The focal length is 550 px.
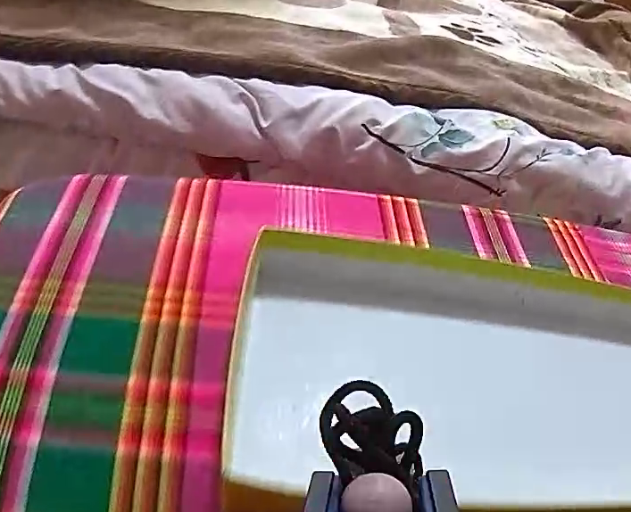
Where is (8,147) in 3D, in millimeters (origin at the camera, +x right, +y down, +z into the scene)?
(-373, -144, 585)

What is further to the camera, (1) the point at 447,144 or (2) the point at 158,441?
(1) the point at 447,144

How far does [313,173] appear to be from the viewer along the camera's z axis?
2.096 feet

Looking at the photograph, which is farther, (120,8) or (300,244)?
(120,8)

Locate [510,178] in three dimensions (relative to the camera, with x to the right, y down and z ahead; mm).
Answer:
(239, -102, 652)

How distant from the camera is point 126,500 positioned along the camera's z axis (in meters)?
0.20

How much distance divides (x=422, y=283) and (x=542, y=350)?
0.08 meters

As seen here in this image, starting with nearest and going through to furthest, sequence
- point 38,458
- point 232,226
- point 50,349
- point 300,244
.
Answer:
point 38,458, point 50,349, point 300,244, point 232,226

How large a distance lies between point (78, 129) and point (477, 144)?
1.572 feet

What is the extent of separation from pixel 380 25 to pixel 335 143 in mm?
453

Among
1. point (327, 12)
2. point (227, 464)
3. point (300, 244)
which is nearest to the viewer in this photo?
point (227, 464)

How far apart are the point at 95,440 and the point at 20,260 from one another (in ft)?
0.44

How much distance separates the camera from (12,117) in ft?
1.85

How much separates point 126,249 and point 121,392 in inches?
4.07

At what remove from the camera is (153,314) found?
0.28 m

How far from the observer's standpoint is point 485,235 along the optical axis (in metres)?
0.39

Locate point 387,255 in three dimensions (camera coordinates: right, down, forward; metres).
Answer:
(0.040, 0.000, 0.304)

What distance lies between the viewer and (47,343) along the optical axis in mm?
251

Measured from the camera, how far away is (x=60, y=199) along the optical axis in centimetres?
34.2

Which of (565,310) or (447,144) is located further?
(447,144)

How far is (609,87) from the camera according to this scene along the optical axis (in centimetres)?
108.7

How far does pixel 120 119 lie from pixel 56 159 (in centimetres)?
9.6

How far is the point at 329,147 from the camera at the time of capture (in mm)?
626
